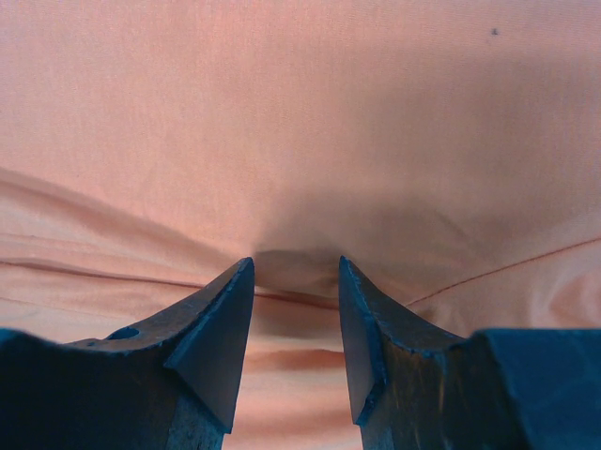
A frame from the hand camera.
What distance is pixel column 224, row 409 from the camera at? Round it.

That's 4 inches.

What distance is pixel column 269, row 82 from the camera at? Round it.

That's 5 inches.

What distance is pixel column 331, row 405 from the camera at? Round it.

That's 7 inches.

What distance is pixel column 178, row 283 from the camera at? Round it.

That's 7 inches.

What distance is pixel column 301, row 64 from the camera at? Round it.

That's 5 inches.

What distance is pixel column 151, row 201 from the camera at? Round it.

That's 6 inches.

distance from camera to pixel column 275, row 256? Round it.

The depth is 6 inches.

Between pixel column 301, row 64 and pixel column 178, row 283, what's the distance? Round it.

roughly 4 inches

